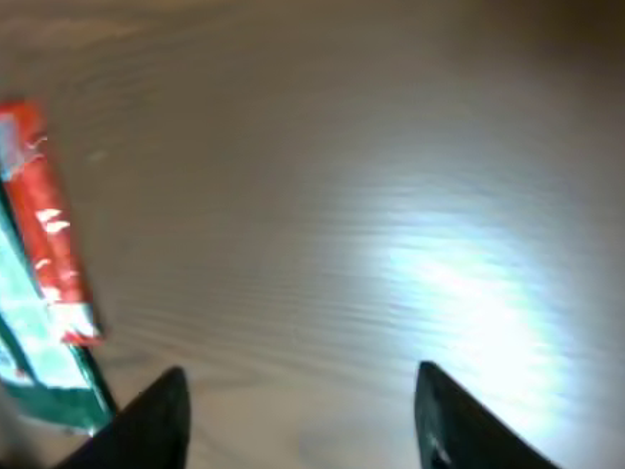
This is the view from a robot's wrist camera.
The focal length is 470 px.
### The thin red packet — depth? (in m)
0.27 m.

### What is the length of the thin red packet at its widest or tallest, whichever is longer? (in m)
0.16 m.

